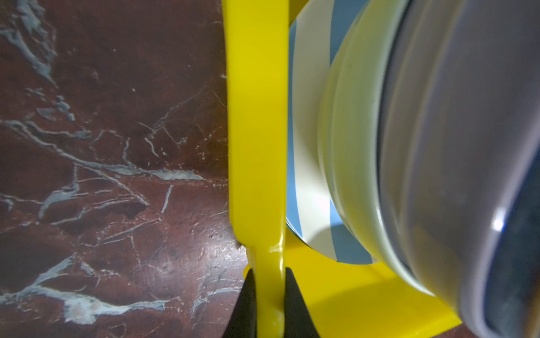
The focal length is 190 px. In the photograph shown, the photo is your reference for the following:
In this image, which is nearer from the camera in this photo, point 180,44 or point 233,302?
point 180,44

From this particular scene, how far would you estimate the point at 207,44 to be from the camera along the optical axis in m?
0.141

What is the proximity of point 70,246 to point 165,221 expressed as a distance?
0.200 ft

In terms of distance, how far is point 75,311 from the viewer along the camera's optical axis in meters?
0.139

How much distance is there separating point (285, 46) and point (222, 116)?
0.102 m

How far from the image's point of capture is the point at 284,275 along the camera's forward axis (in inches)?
2.90

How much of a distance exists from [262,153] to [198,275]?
148mm

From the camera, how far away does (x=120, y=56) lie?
0.126m

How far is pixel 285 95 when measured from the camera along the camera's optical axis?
0.203 feet

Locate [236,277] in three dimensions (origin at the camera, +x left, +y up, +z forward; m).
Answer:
(0.031, -0.095, 0.177)

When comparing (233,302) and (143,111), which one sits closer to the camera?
(143,111)

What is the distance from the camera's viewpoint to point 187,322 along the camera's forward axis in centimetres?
16.8

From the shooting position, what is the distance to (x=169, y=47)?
13.4cm

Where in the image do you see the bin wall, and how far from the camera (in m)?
(256, 117), 0.062 m

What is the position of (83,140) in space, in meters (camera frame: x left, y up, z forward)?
(0.124, 0.017, 0.126)

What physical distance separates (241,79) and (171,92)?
0.103m

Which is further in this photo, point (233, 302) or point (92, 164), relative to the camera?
point (233, 302)

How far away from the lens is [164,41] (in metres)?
0.132
